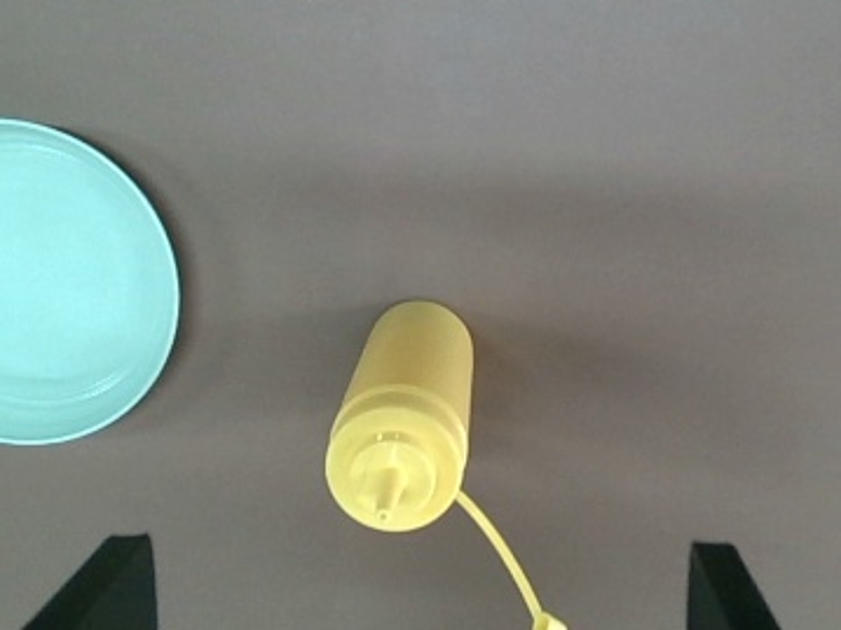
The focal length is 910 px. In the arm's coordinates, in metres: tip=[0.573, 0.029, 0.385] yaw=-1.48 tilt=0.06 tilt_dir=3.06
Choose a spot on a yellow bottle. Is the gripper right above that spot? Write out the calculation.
Yellow bottle: pixel (399, 443)
Spot straight below the gripper: (473, 216)
Offset right in the image ~ -0.030 m
Offset up in the image ~ -0.073 m
Image right, in the arm's axes = (cos(yaw), sin(yaw)) = (cos(-1.48), sin(-1.48)) = (0.091, -0.996)
Image up, in the arm's axes = (-sin(yaw), cos(yaw)) = (0.996, 0.091)
Move = offset right * image right + offset up * image up = -0.030 * (0.091, -0.996) + (-0.073) * (0.996, 0.091) = (-0.075, 0.023) m
Goal = tip + move = (0.573, 0.029) + (-0.075, 0.023) = (0.498, 0.052) m
Distance to move = sqrt((-0.075)**2 + 0.023**2) = 0.078 m
Lined up (within 0.02 m)? 0.078 >= 0.02, so no
